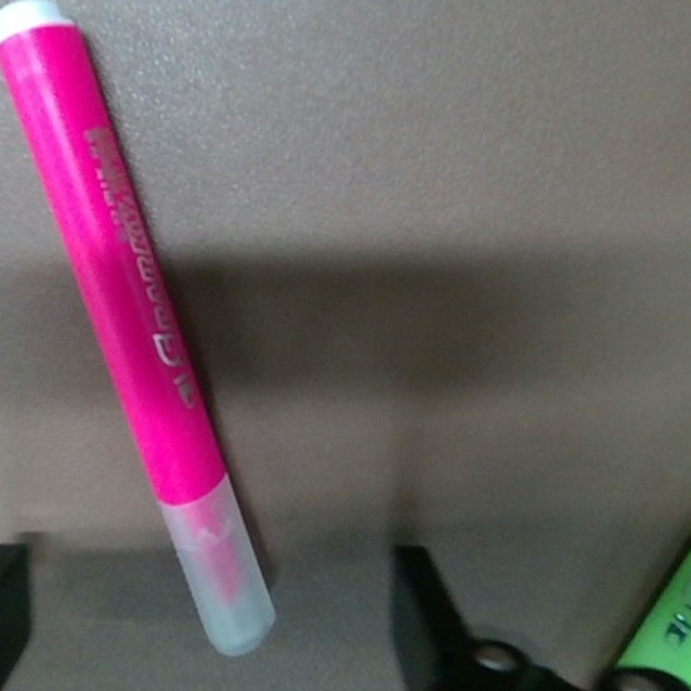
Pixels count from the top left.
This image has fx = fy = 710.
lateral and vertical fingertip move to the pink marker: Left by 1.2 centimetres and up by 5.6 centimetres.
